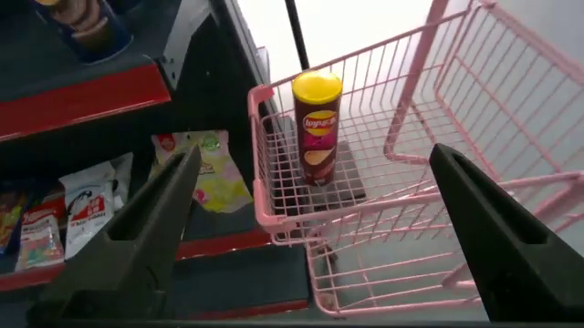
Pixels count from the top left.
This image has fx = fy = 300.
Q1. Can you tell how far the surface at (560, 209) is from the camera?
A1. 35.0 cm.

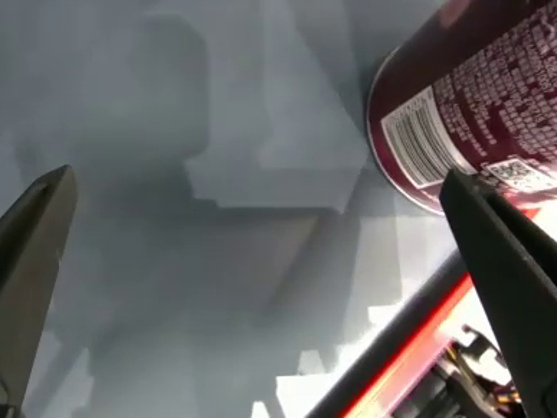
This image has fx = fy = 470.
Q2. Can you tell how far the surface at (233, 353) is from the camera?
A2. 15.4 cm.

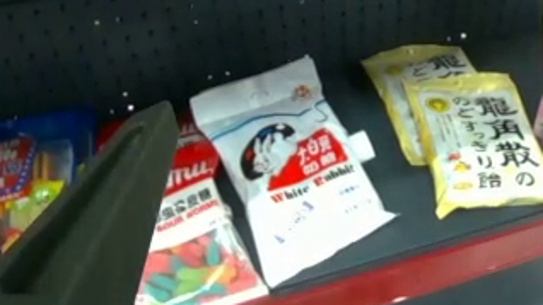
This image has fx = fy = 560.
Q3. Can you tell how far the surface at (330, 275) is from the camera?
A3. 51.0 cm.

